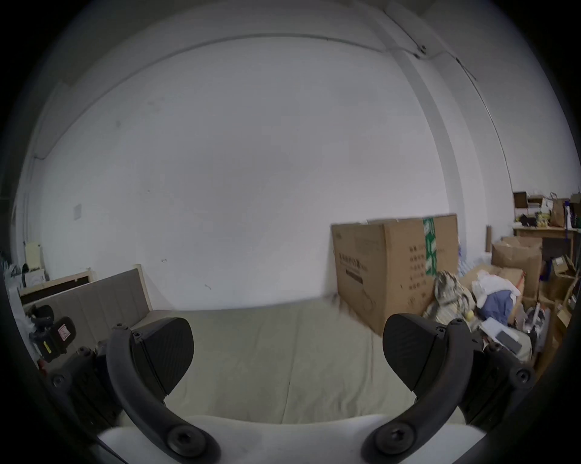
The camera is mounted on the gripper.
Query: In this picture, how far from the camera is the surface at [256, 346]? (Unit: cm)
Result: 66.3 cm
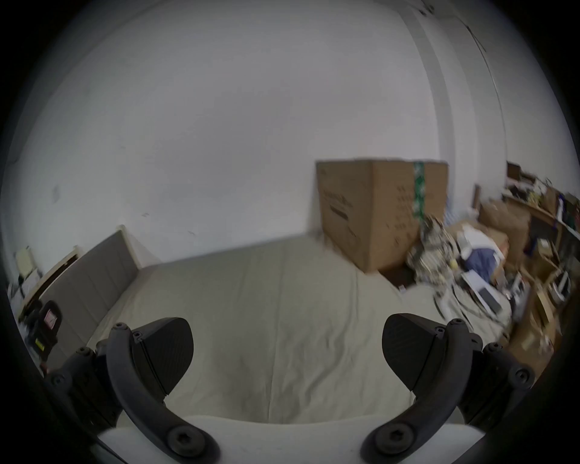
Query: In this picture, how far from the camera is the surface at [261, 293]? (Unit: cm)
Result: 66.0 cm
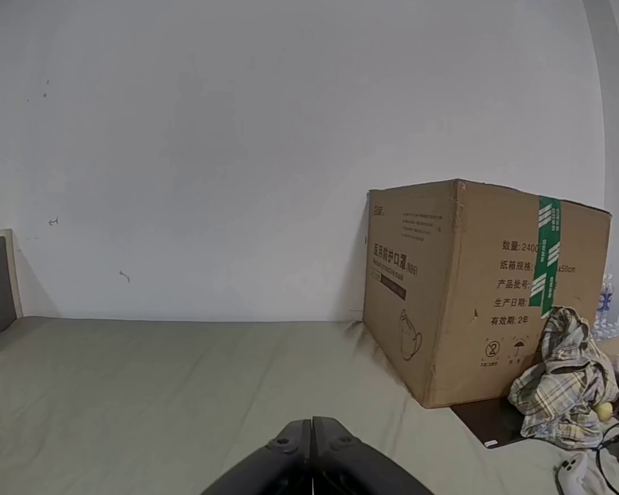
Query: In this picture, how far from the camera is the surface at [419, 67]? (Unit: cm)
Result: 111.2 cm
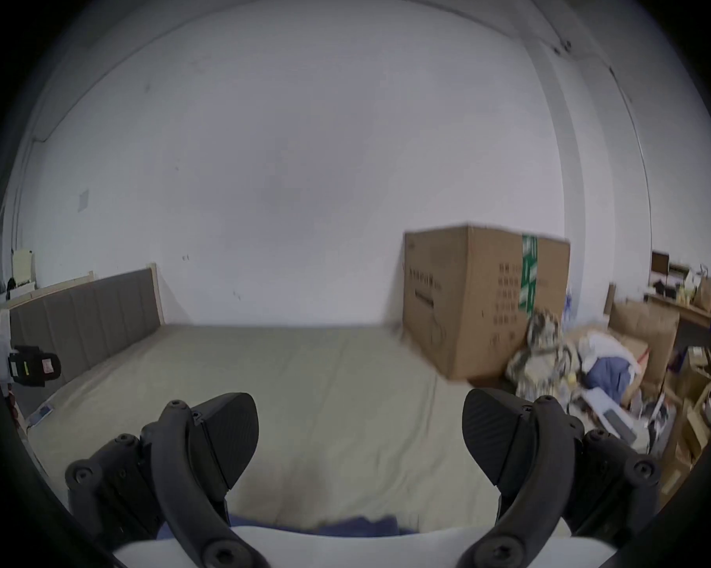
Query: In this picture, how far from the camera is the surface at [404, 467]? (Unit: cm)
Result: 34.5 cm
